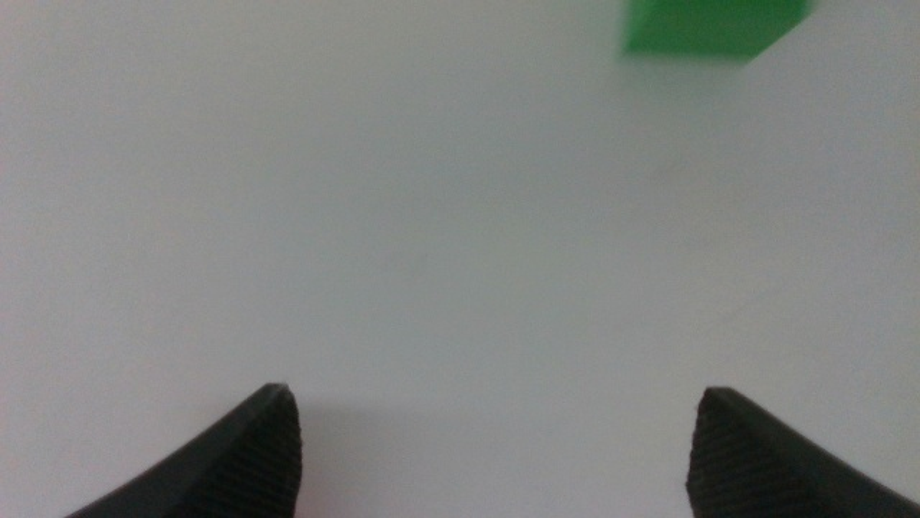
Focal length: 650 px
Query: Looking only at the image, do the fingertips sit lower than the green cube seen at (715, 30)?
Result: Yes
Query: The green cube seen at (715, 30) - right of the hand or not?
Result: Yes
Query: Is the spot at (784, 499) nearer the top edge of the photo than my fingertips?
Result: No
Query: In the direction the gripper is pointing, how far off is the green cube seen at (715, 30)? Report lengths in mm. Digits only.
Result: 153
